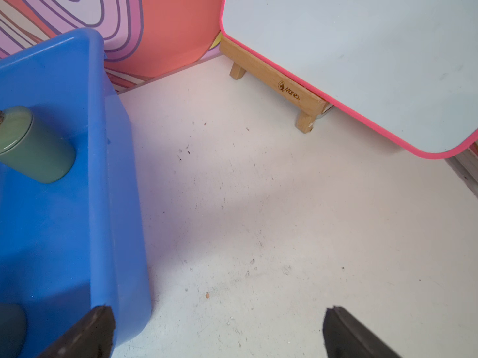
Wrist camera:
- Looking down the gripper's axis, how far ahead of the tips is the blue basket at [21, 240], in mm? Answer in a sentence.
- Projected onto the approach axis, the distance from the fingertips to the blue basket at [21, 240] comes to 205 mm.
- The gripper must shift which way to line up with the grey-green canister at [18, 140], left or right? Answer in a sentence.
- Compared with the jaws, the grey-green canister at [18, 140] is off to the left.
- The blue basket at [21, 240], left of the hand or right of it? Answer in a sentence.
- With the gripper as reference, the blue basket at [21, 240] sits to the left.
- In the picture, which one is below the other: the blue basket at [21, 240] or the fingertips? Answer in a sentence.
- The fingertips appear below the blue basket at [21, 240] in the picture.
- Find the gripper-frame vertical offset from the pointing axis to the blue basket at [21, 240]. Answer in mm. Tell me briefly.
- You'd move 119 mm down.
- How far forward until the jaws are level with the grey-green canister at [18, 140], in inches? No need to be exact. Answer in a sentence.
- Only counting the approach direction, the grey-green canister at [18, 140] is forward of the fingertip plane by 9 in.
